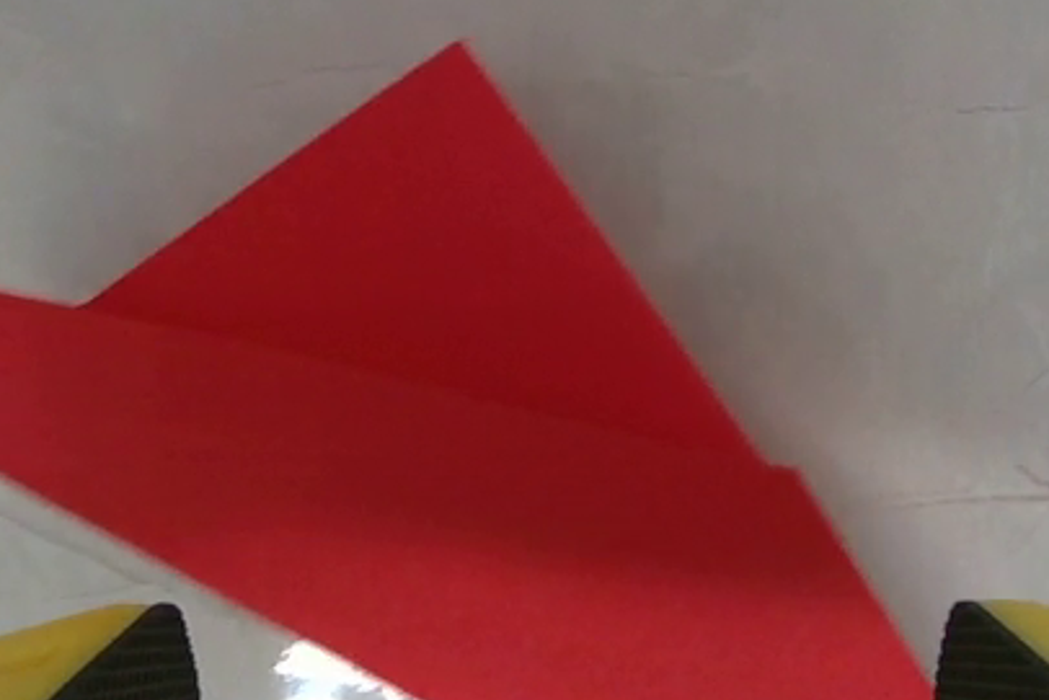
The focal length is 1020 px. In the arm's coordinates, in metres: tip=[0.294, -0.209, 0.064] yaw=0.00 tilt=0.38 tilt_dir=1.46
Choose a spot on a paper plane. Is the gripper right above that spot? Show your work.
Paper plane: pixel (440, 424)
Spot straight below the gripper: (548, 527)
Offset right in the picture ≈ -0.014 m
Offset up in the picture ≈ 0.014 m
Picture right, in the arm's axes = (cos(yaw), sin(yaw)) = (cos(0.00), sin(0.00)) = (1.000, 0.000)
Picture up, in the arm's axes = (-sin(yaw), cos(yaw)) = (0.000, 1.000)
Move = offset right × picture right + offset up × picture up = -0.014 × (1.000, 0.000) + 0.014 × (0.000, 1.000) = (-0.014, 0.014) m
Target = tip + move = (0.294, -0.209) + (-0.014, 0.014) = (0.280, -0.195) m
Length of the move = √((-0.014)² + 0.014²) = 0.01980 m
Lined up (within 0.02 m)? 0.01980 < 0.02, so yes
